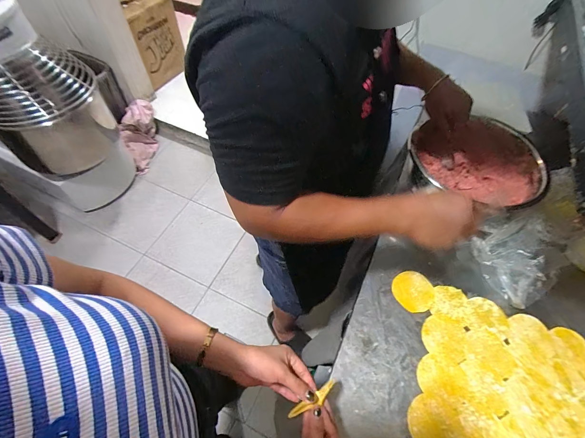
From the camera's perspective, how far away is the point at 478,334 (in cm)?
53.3

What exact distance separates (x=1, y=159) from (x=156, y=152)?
76.0 centimetres

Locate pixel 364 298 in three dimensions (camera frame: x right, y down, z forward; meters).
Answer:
(0.142, 0.157, 0.556)

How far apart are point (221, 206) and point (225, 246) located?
253 millimetres

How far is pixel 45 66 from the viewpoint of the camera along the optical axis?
3.811 feet

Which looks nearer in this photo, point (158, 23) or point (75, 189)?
point (75, 189)

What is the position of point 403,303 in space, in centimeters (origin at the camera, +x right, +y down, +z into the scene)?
(21.7, 16.7, 55.9)

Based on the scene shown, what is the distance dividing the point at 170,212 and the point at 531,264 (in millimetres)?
1562

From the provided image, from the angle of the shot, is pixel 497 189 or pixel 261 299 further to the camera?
pixel 261 299

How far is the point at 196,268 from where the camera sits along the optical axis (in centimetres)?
146.9

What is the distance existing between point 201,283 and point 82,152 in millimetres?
903

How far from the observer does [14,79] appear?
1080 millimetres

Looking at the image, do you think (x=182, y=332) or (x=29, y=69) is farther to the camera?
(x=29, y=69)

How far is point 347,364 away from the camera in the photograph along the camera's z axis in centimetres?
49.7

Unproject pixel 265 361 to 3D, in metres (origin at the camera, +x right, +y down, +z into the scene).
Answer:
(-0.037, 0.196, 0.389)

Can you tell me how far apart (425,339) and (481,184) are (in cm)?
37.5

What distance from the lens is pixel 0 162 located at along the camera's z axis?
154.5 cm

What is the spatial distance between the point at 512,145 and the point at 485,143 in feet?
0.18

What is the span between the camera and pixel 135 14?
165.9 cm

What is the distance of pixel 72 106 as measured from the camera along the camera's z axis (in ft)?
3.99

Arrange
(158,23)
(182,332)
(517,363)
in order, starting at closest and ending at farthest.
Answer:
(182,332) < (517,363) < (158,23)

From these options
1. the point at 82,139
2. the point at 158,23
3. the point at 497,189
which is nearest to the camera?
the point at 497,189

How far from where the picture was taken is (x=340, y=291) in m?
1.21
